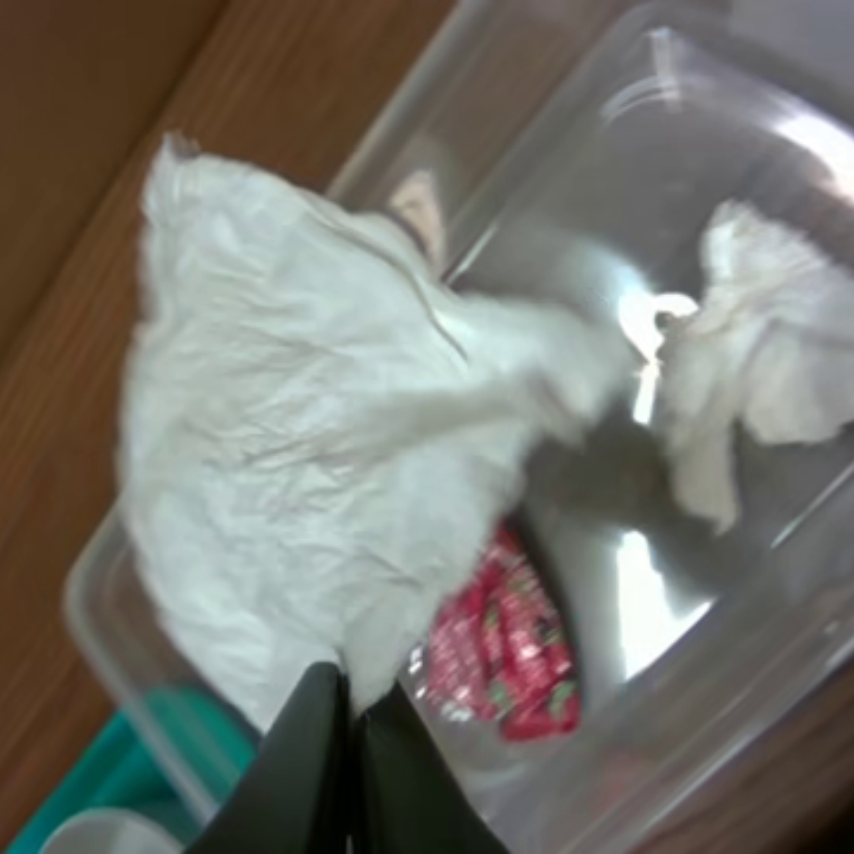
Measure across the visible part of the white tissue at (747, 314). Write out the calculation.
True size ≈ 7.9 cm
Edges: (709, 226), (804, 443)
Size in the image = √((804 - 709)² + (443 - 226)²) = 237 px
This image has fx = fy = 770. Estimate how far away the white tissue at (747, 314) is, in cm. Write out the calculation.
Depth = focal length × true size / size in the image = 770 × 7.9 / 237 = 25.7 cm
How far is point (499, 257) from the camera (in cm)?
32.1
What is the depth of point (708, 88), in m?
0.287
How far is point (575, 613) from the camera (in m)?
0.306
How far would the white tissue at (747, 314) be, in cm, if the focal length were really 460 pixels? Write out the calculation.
Depth = focal length × true size / size in the image = 460 × 7.9 / 237 = 15.3 cm
